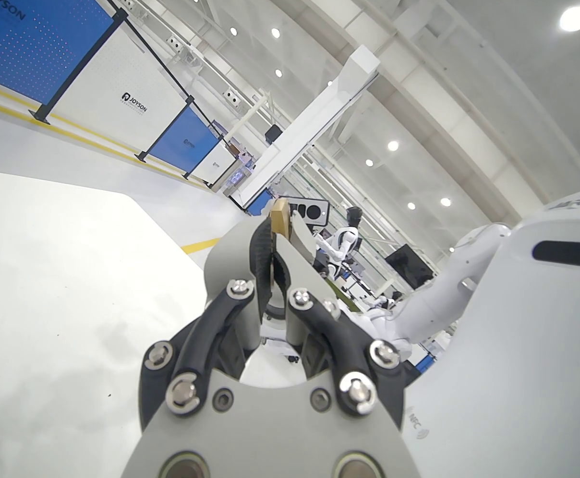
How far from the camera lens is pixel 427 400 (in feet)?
0.80

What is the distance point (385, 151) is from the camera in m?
5.14

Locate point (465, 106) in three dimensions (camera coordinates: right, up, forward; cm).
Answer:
(272.0, 204.6, 346.1)

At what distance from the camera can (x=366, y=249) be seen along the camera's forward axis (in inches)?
240.21

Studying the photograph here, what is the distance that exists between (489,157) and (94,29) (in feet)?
16.86

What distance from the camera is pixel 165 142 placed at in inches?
130.77

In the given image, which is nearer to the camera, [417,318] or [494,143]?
[417,318]

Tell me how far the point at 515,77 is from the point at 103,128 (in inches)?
192.04

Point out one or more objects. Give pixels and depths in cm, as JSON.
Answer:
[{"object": "key", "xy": [279, 219], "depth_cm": 14.9}]

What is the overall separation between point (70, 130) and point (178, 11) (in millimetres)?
5209

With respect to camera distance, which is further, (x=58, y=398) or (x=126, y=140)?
(x=126, y=140)

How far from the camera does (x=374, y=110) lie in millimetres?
4523

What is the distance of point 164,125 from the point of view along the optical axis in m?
3.08

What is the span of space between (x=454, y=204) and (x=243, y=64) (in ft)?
19.38

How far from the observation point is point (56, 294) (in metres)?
0.29

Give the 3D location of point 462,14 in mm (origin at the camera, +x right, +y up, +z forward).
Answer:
(2045, 2651, 2492)

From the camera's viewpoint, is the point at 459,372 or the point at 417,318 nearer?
the point at 459,372

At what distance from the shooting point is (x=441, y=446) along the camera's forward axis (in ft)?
0.64
